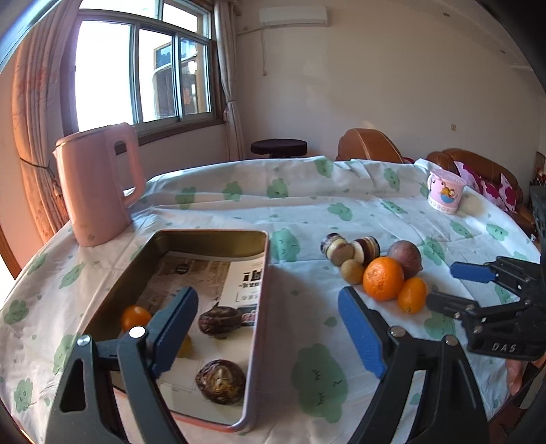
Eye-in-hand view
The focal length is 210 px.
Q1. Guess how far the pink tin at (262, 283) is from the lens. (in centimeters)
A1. 17.0 cm

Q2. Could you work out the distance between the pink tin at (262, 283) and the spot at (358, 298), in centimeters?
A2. 8.9 cm

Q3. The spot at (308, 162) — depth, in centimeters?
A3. 44.3 cm

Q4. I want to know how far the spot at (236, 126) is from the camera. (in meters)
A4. 2.120 m

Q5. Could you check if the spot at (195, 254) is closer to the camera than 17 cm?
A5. no

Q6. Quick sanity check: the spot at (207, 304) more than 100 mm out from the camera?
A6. yes

